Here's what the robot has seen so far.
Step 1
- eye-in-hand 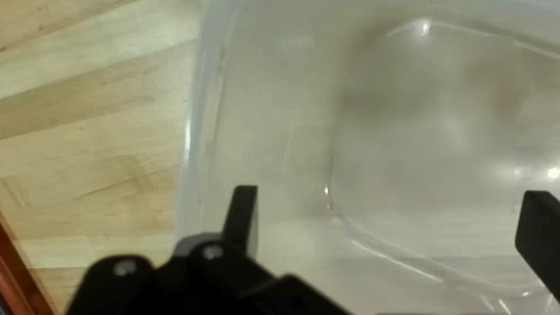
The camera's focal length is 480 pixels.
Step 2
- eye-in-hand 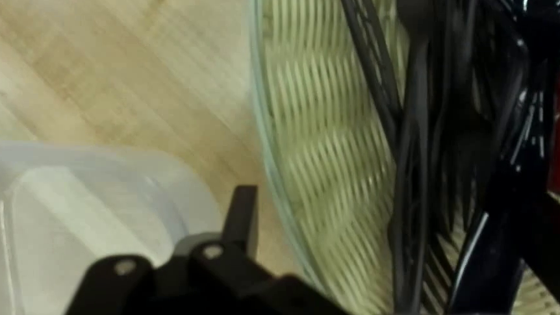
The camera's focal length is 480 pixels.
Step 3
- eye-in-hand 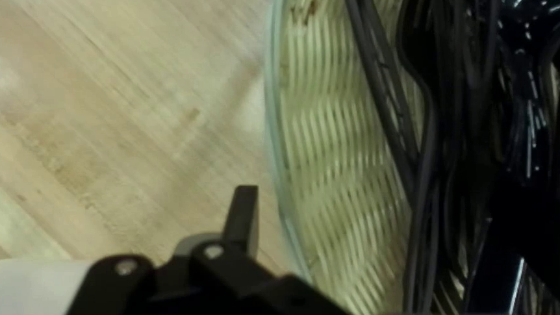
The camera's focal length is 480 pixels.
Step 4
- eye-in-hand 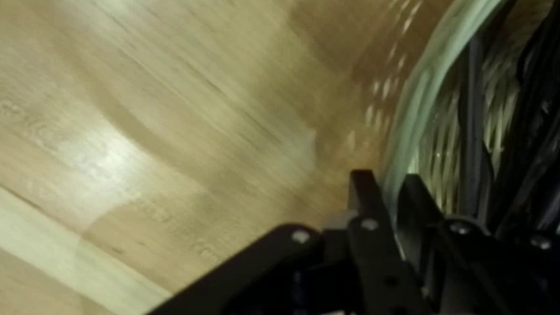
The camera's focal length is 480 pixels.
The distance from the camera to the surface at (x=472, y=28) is 6 inches.
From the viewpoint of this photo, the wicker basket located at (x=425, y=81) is 6 inches away.
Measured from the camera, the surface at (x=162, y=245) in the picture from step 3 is 9 inches away.
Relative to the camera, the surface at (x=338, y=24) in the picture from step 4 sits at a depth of 7 inches.
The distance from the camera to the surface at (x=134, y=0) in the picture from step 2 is 9 inches.
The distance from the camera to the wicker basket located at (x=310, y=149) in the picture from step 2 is 8 inches.
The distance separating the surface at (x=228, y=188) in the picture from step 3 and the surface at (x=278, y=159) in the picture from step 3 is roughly 2 inches.
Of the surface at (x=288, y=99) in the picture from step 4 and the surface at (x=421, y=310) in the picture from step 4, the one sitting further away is the surface at (x=288, y=99) in the picture from step 4.
